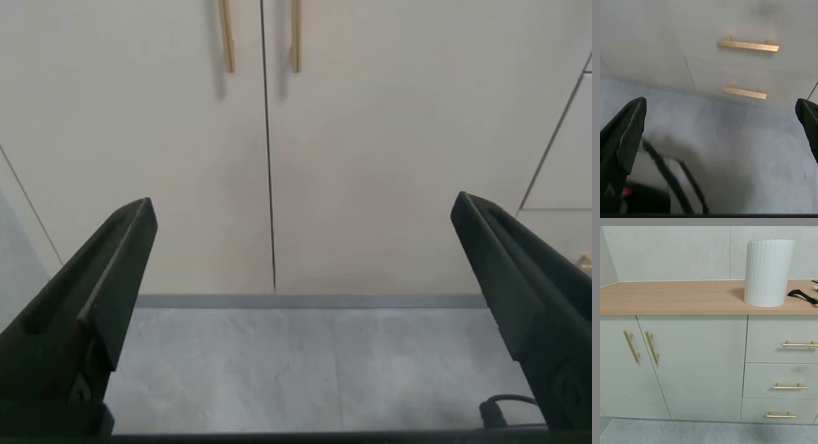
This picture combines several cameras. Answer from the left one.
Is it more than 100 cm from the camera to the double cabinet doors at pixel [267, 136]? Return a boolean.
False
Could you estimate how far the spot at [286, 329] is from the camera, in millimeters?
About 841 mm
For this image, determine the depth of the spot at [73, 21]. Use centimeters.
About 45.8 cm
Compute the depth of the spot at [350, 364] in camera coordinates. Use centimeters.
About 78.5 cm
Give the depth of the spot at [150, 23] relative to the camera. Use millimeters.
About 464 mm
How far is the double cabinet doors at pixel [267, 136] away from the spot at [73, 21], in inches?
About 10.9 in
